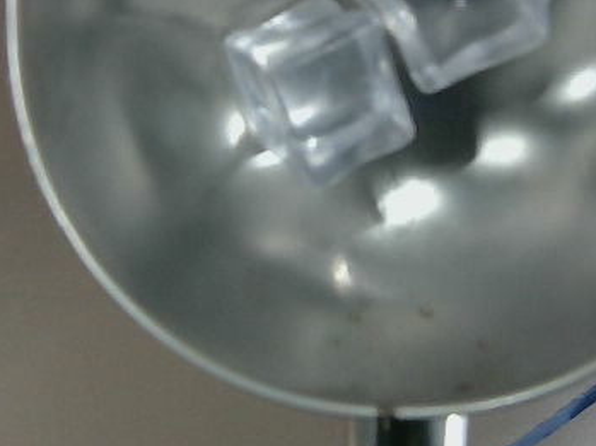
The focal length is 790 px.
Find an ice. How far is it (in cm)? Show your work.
Pixel: (321, 99)
Edge pixels: (248, 124), (389, 57)
Apparent span = sqrt((389 - 248)^2 + (124 - 57)^2) = 156 px
True span: about 2.9 cm
Distance from the camera = focal length * true span / apparent span = 790 * 2.9 / 156 = 14.7 cm
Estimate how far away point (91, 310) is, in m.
0.346
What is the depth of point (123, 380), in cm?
36.2
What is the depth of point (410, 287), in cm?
12.2
